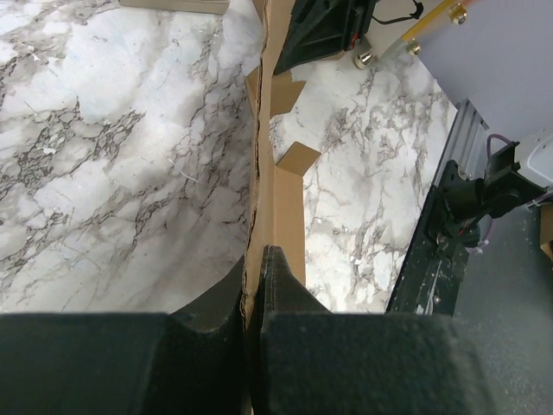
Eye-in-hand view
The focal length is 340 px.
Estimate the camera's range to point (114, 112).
31.8 cm
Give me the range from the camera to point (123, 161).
31.1 cm
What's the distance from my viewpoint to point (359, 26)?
34.1 cm
